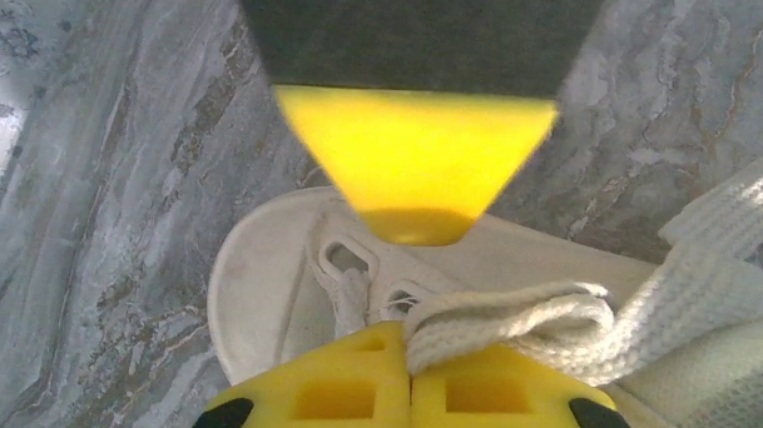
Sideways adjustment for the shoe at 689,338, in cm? 5.7cm to the right
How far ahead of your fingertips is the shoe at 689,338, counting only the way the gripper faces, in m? 0.006m
